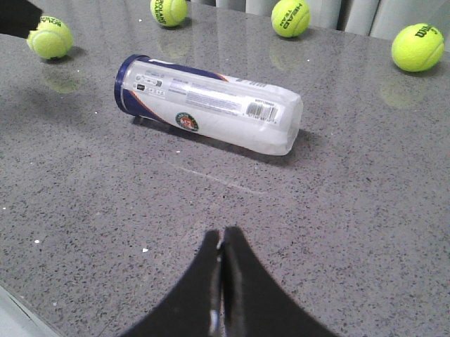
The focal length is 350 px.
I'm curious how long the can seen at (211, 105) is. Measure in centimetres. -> 22.1 cm.
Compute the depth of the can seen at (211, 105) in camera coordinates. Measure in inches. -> 14.6 in.
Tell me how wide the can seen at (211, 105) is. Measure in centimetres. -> 7.0 cm.
